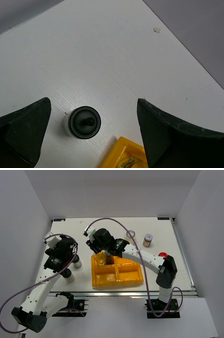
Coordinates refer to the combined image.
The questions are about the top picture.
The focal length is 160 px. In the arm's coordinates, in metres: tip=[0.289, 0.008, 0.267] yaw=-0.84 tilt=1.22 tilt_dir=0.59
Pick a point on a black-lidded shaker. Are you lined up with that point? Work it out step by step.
Black-lidded shaker: pixel (83, 122)
Going straight down, the gripper lands at: (58, 120)
Error right in the image ≈ 0.033 m
Error up in the image ≈ -0.011 m
Image right, in the arm's axes = (cos(yaw), sin(yaw)) = (cos(-0.84), sin(-0.84)) = (0.667, -0.745)
Image up, in the arm's axes = (-sin(yaw), cos(yaw)) = (0.745, 0.667)
Move = error right × image right + error up × image up = 0.033 × (0.667, -0.745) + (-0.011) × (0.745, 0.667) = (0.014, -0.032) m
Target = tip + move = (0.289, 0.008) + (0.014, -0.032) = (0.303, -0.024) m
Length of the move = √(0.014² + (-0.032)²) = 0.035 m
Lined up (within 0.02 m)? 0.035 ≥ 0.02, so no
